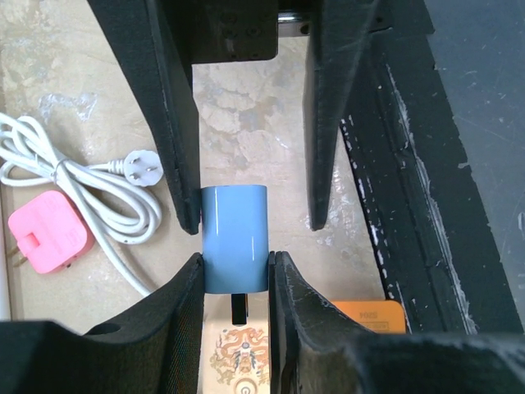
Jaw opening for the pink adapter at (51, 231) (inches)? 2.3 in
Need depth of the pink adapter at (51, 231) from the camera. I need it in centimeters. 31.0 cm
